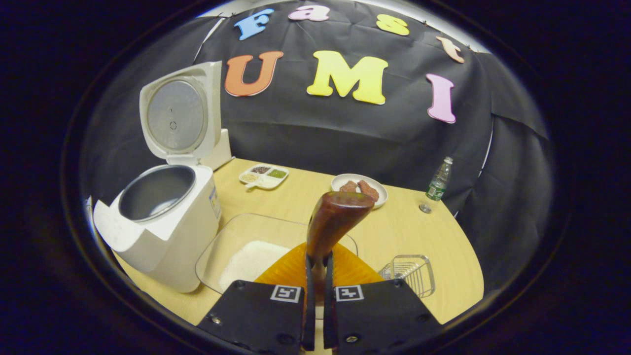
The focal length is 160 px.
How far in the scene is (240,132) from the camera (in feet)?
2.27

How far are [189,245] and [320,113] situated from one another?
690mm

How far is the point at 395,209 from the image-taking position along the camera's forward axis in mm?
470

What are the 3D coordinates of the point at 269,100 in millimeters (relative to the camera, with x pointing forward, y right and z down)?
(622, -216, -423)

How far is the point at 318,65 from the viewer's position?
0.54m

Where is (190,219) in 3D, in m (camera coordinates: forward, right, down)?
(0.173, -0.185, 0.063)

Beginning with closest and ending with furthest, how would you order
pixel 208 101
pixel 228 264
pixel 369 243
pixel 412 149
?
pixel 208 101, pixel 228 264, pixel 369 243, pixel 412 149

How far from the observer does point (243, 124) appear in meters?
0.67

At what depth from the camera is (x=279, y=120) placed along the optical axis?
2.178ft

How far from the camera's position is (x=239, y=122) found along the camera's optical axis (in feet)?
2.19

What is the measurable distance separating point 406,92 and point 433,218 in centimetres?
62.7

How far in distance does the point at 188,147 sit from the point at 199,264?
0.28 metres

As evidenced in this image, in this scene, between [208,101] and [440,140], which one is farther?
[440,140]

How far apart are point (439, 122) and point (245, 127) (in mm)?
970

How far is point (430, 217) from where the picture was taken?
434mm

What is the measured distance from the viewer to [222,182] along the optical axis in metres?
0.50

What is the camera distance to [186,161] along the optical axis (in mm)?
273

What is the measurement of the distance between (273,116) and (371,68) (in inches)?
21.08

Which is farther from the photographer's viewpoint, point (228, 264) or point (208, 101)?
point (228, 264)

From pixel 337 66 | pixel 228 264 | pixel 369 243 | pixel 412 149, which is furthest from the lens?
pixel 412 149

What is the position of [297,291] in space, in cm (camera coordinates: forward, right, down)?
(6.1, -1.0, 6.3)

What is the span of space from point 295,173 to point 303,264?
1.780ft

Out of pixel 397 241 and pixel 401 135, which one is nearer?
pixel 397 241
